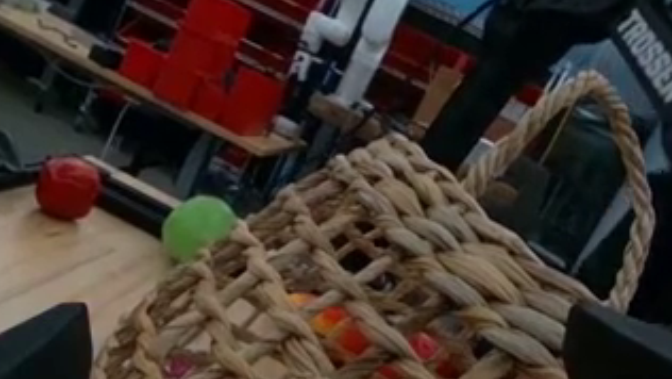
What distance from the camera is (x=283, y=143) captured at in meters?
2.44

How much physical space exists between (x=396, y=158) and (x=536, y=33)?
0.45m

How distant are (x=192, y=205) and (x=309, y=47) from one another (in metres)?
1.88

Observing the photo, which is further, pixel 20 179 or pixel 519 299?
pixel 20 179

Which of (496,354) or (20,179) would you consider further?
(20,179)

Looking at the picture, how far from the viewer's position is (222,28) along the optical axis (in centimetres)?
221.8

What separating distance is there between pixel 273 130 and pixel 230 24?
1.567ft

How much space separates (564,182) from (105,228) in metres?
3.86

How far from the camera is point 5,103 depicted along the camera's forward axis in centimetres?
383.0

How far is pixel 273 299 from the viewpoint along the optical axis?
19.8 centimetres

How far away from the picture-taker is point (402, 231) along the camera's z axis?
207 mm

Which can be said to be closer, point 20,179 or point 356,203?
point 356,203

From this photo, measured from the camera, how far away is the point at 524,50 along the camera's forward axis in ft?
2.15

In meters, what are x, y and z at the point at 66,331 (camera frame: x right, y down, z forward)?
(-0.038, 0.020, 0.092)

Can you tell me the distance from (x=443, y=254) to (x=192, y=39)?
2148 mm

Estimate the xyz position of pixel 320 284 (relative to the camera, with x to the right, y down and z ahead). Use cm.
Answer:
(-0.5, 2.9, 21.1)

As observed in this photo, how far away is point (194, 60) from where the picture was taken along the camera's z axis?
224.5cm

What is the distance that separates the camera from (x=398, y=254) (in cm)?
20.4

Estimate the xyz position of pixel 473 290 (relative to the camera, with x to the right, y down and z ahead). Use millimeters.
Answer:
(37, 28, 193)

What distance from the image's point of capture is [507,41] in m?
0.66

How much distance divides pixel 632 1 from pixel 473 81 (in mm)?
157
